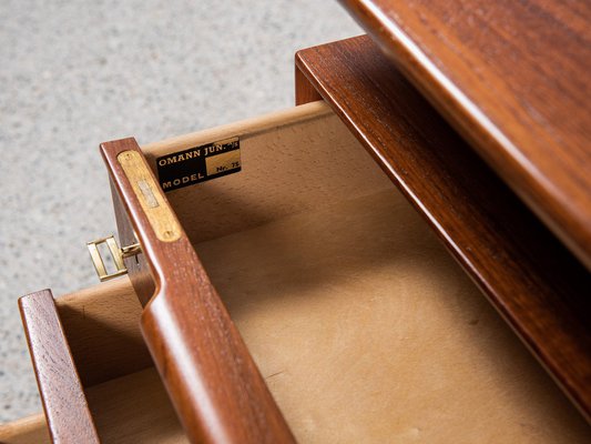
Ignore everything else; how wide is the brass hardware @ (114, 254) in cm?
approx. 2 cm

